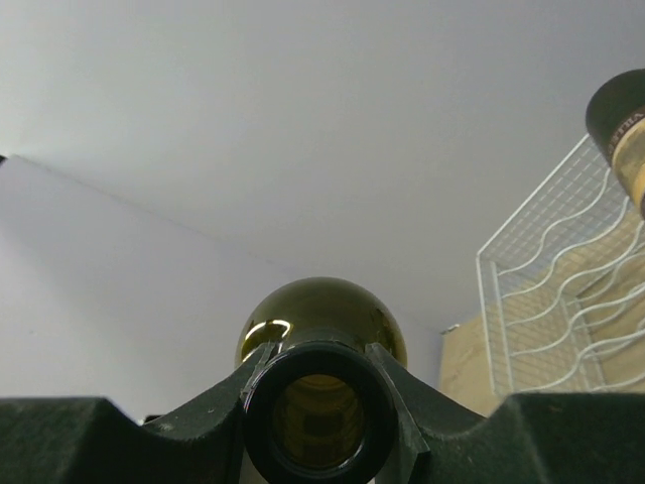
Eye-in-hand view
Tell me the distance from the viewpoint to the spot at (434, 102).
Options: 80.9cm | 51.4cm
51.4cm
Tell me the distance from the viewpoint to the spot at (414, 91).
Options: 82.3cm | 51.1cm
51.1cm
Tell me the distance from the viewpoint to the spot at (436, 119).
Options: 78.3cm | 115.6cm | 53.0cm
53.0cm
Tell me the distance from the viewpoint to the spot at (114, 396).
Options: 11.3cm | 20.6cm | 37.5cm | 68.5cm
68.5cm
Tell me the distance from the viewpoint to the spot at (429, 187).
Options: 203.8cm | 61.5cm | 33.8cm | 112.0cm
61.5cm
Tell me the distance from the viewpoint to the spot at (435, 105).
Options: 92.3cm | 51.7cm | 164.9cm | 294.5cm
51.7cm
